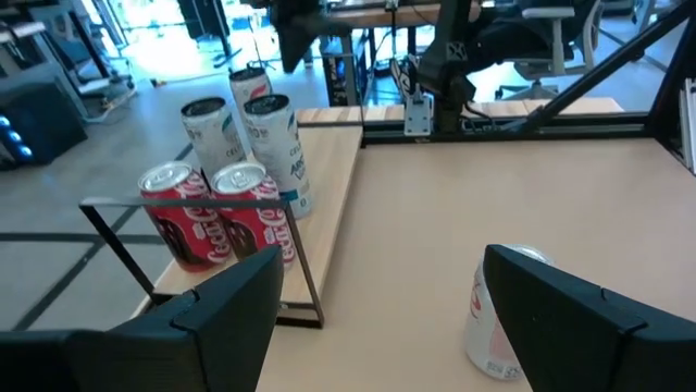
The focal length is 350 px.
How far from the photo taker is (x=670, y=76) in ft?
1.894

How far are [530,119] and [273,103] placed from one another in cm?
49.5

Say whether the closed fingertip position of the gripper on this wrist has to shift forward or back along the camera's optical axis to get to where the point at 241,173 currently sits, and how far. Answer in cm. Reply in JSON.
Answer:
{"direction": "forward", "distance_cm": 24.8}

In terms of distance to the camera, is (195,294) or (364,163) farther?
(364,163)

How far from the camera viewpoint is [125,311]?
4.879ft

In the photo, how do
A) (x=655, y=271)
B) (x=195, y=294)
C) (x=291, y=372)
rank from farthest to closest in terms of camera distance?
1. (x=655, y=271)
2. (x=291, y=372)
3. (x=195, y=294)

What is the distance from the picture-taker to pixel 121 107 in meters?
3.632

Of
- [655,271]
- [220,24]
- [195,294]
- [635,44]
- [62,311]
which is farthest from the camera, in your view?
[220,24]

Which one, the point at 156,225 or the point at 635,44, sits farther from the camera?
the point at 635,44

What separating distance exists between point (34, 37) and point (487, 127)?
148.96 inches

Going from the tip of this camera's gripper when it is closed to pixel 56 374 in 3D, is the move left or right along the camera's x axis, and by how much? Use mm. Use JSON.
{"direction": "left", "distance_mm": 41}

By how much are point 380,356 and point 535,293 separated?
12.63 inches

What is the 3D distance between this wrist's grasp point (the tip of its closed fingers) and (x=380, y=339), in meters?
0.306

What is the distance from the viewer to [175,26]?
15.213 ft

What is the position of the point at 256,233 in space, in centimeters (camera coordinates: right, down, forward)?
(-9.7, 3.4, 35.8)

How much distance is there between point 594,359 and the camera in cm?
6.5

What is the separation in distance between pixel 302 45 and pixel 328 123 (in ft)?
0.998

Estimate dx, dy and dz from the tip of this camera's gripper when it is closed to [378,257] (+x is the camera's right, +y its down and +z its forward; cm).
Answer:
(2.7, 5.9, 36.9)

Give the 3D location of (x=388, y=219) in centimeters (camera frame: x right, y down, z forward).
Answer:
(5.7, 3.0, 53.6)

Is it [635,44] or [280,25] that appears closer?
[280,25]

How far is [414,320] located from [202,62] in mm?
4662

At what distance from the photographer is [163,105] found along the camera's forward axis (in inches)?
139.68

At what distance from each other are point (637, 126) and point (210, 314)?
0.811 m

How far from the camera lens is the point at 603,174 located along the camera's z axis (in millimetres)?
563

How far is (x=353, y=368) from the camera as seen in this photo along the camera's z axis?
0.360m

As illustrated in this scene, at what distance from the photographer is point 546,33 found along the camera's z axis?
211.2 cm

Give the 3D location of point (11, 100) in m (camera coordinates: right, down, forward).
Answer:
(-2.424, -0.704, 2.484)
